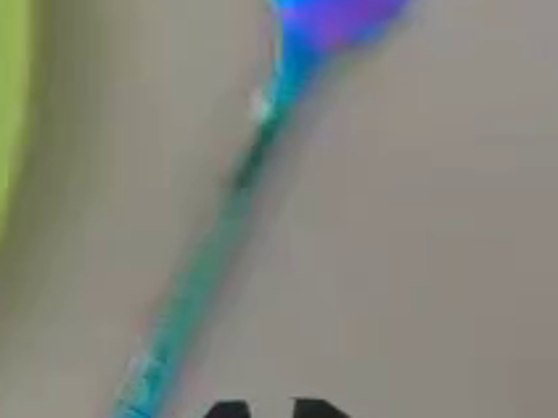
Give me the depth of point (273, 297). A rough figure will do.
Roughly 167 mm.
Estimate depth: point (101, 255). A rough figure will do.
Estimated at 173 mm.
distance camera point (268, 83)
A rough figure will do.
Depth: 157 mm.
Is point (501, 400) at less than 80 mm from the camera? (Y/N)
N
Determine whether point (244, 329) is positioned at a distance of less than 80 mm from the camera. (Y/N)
N
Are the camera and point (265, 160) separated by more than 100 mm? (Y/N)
Y
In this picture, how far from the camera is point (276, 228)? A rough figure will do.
The camera is 164 mm from point (276, 228).
